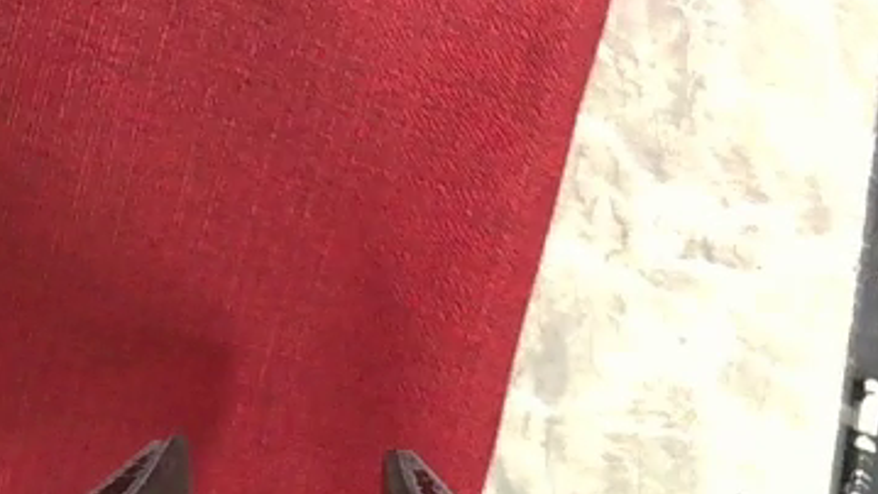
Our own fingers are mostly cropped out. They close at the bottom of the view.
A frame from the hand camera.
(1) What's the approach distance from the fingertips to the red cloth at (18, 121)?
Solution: 64mm
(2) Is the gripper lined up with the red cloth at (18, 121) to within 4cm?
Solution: no
